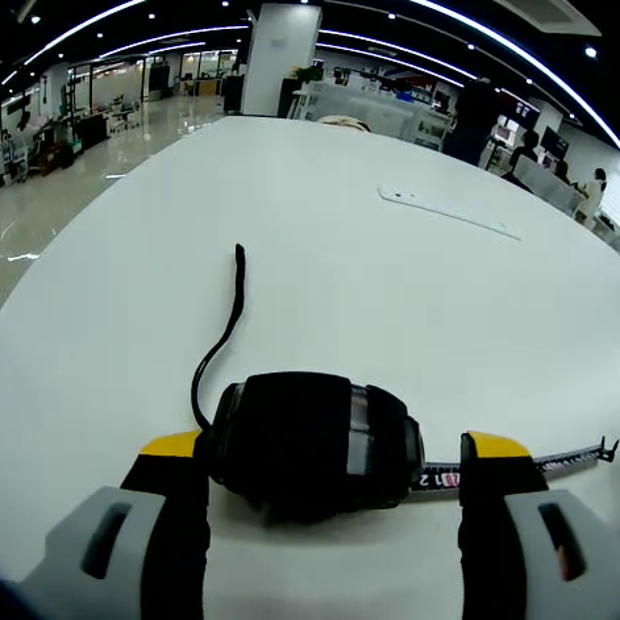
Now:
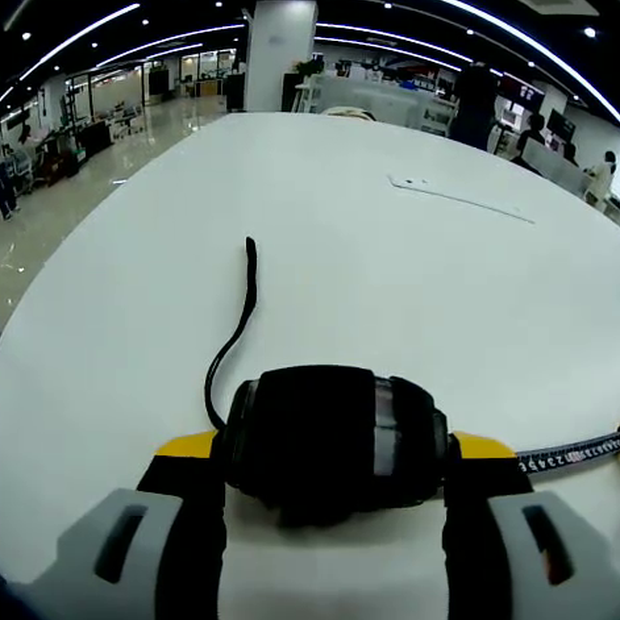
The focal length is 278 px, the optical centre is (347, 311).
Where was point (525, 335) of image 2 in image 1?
[504, 349]
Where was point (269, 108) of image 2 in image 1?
[265, 112]
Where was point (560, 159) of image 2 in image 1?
[551, 176]
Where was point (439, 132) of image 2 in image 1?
[432, 145]
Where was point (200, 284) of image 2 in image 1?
[189, 288]
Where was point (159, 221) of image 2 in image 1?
[152, 222]
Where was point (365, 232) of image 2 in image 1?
[351, 244]
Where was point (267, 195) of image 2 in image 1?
[258, 202]
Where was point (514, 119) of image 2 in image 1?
[508, 135]
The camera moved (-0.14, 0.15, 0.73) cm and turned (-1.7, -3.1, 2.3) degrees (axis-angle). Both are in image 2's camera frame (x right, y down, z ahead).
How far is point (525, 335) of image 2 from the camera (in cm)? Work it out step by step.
Same point in image 1: (504, 349)
Lens distortion: too large to triangulate
Depth ≈ 22.2 cm
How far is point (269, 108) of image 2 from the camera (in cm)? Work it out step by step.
Same point in image 1: (265, 112)
Lens distortion: too large to triangulate
Depth ≈ 377.8 cm
